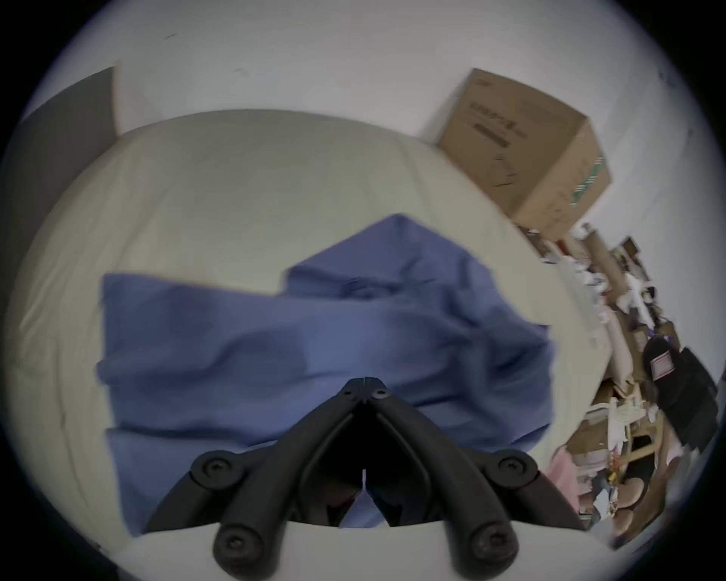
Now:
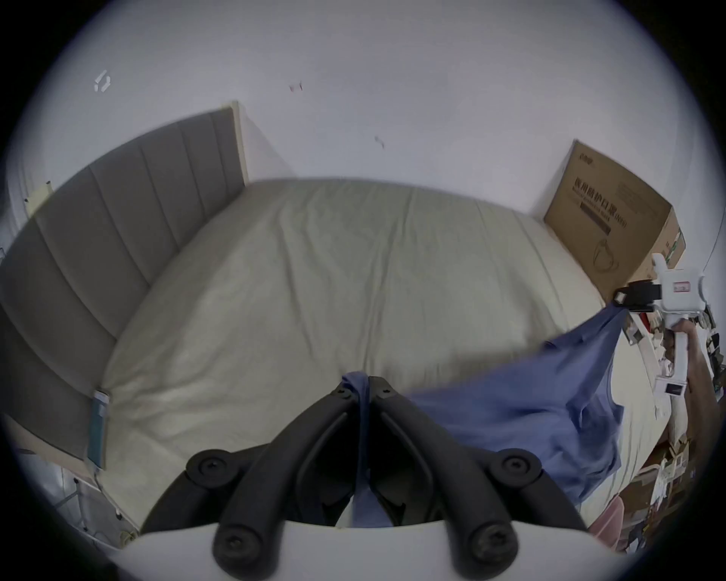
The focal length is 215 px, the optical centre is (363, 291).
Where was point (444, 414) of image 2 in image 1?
[178, 297]
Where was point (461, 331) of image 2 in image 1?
[243, 209]
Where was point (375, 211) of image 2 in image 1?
[215, 130]
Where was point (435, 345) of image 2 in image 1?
[201, 225]
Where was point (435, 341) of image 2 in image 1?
[203, 221]
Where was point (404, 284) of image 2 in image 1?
[200, 177]
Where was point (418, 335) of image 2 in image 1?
[188, 217]
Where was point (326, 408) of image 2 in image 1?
on the gripper
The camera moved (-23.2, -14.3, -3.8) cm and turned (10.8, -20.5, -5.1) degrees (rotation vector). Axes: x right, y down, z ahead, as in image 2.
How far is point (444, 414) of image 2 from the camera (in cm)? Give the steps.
Match in image 1: (178, 297)
Lens distortion: too large to triangulate
Depth by eye ≈ 25.5 cm
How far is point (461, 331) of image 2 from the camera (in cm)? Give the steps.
Match in image 1: (243, 209)
Lens distortion: too large to triangulate
Depth by eye ≈ 35.6 cm
